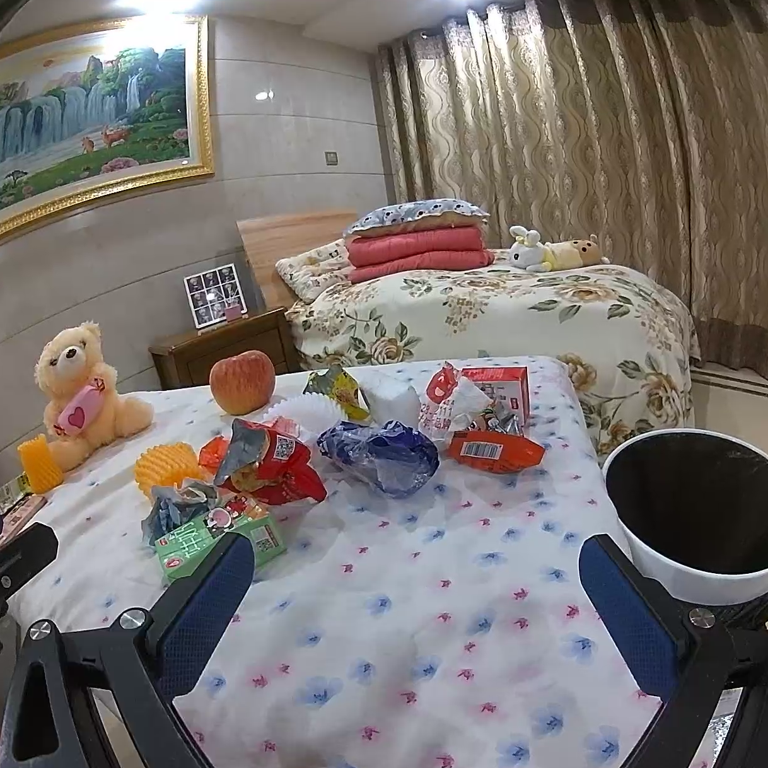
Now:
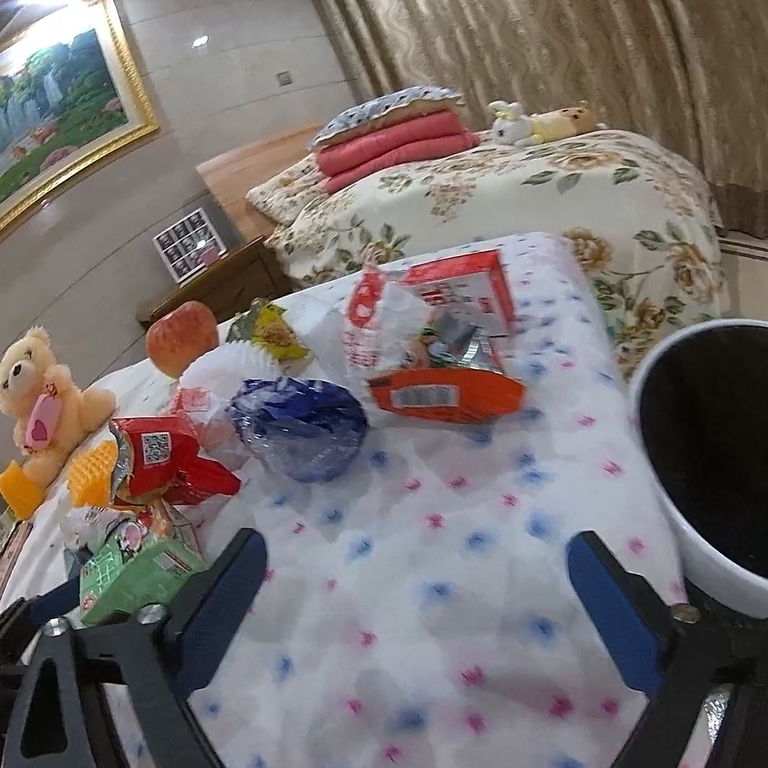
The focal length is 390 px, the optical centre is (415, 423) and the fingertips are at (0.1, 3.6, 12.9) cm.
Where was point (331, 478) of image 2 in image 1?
[406, 496]
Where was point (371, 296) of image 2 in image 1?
[446, 383]
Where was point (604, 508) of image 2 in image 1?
[587, 521]
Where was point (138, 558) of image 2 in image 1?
[232, 532]
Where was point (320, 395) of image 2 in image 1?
[417, 437]
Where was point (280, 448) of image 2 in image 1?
[384, 467]
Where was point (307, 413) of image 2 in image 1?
[411, 446]
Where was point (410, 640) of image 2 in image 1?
[474, 583]
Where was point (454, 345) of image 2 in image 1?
[501, 422]
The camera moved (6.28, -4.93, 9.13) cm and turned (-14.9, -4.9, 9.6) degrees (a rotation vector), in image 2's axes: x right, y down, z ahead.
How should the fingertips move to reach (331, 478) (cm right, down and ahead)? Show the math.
Same point in image 1: (406, 496)
Lens distortion: small
Without the rotation = (406, 496) rotated by (14.9, 4.9, -9.6) degrees = (443, 392)
Disparity in x = 443 - 331 = 112 px
Pixels from centre = 443 - 415 = 28 px
Depth = (focal length * move right - pixels from centre * move ahead) / disparity = (390 * 6.28 - 28 * 9.13) / 112 = (2449.2 - 255.64) / 112 = 2193.56 / 112 = 19.6 cm
Right of the camera = (x - centre x) * depth / focal length = (331 - 415) * 19.6 / 390 = -4.2 cm
Down from the camera = (y - centre y) * depth / focal length = (478 - 423) * 19.6 / 390 = 2.8 cm
From the fingertips = (right, down, depth) - fingertips = (-4.2, 2.8, 19.6) - (0.1, 3.6, 12.9) = (-4.3, -0.8, 6.7) cm
Would closing now pinch that exact spot? no
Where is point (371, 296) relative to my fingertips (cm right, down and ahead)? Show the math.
Same point in image 1: (446, 383)
Lens distortion: small
Without the rotation = (446, 383) rotated by (14.9, 4.9, -9.6) degrees = (466, 267)
Disparity in x = 466 - 371 = 95 px
Pixels from centre = 466 - 415 = 51 px
Depth = (focal length * move right - pixels from centre * move ahead) / disparity = (390 * 6.28 - 51 * 9.13) / 95 = (2449.2 - 465.63) / 95 = 1983.57 / 95 = 20.9 cm
Right of the camera: about -2.4 cm
Down from the camera: about -7.1 cm
From the fingertips = (right, down, depth) - fingertips = (-2.4, -7.1, 20.9) - (0.1, 3.6, 12.9) = (-2.5, -10.7, 8.0) cm
Would closing now pinch that exact spot? no
